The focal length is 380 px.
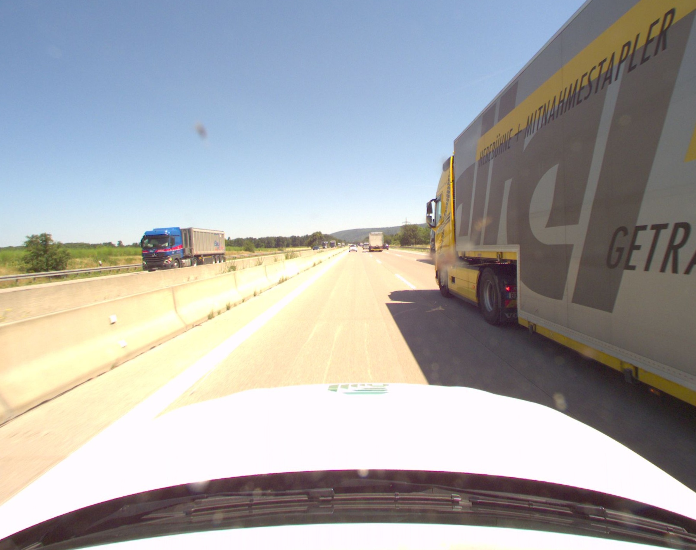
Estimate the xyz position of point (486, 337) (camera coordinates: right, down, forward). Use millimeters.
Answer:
(2195, 960, 6056)

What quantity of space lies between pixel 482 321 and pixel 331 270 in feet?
49.9

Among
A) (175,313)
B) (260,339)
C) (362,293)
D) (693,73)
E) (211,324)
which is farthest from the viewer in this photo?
(362,293)

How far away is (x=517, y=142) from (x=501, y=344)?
299 centimetres

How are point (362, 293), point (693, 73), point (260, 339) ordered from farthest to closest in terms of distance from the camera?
1. point (362, 293)
2. point (260, 339)
3. point (693, 73)

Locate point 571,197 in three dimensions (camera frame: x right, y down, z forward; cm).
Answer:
(256, -89, 422)

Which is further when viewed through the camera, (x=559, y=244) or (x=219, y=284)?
(x=219, y=284)

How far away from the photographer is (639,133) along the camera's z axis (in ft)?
9.99

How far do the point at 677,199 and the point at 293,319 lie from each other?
20.8 ft

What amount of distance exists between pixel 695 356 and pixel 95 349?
6096mm

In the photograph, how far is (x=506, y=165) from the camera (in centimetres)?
585

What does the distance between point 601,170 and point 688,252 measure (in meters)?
1.24

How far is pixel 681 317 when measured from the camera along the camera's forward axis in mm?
2882

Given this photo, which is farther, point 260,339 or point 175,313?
point 175,313

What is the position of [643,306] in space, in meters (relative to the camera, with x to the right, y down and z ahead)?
(2.55, 0.26, 3.25)

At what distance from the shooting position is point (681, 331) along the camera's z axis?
2.91 m

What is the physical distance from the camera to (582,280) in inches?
162

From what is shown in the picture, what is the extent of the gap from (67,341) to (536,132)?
6421mm

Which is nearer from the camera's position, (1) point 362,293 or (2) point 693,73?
(2) point 693,73

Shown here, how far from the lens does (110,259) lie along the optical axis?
48.7m

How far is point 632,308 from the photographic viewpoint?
11.1 feet

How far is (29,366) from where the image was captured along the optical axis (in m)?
3.99

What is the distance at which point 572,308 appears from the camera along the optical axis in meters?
4.42
